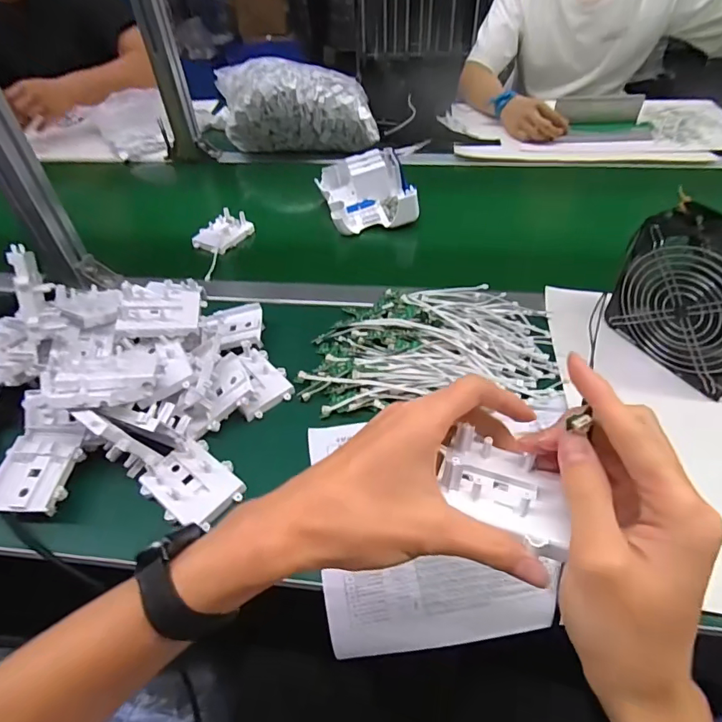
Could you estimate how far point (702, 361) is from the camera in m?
0.471

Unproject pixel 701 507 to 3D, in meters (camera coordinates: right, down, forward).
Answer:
(0.144, 0.062, 0.197)

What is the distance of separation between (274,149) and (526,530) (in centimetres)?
88.8

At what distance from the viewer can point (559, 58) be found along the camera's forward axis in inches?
45.05

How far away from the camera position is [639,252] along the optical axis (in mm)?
487

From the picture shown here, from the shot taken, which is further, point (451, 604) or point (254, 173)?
point (254, 173)

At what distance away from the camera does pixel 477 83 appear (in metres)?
1.076

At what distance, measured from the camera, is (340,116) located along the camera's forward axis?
34.35 inches

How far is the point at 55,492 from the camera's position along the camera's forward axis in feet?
1.329

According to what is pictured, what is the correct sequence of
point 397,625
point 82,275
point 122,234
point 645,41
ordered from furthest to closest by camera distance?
point 122,234, point 645,41, point 82,275, point 397,625

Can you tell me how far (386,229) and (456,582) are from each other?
52.6 centimetres

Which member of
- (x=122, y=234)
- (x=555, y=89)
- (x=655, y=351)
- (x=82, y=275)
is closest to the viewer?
(x=655, y=351)

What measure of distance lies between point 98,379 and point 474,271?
573 millimetres

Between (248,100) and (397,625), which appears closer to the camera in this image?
(397,625)

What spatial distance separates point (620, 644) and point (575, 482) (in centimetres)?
6.7

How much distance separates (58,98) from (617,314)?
1.134 meters

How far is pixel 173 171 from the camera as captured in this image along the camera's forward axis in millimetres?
991

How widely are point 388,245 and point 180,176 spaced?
51.0 centimetres

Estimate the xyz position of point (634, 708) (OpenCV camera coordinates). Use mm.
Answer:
(117, 149, 200)

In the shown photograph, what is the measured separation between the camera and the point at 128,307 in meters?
0.492

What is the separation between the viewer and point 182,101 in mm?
853

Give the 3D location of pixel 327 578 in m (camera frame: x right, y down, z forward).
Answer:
(-0.027, 0.176, 0.377)

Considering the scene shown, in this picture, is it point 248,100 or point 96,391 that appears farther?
point 248,100
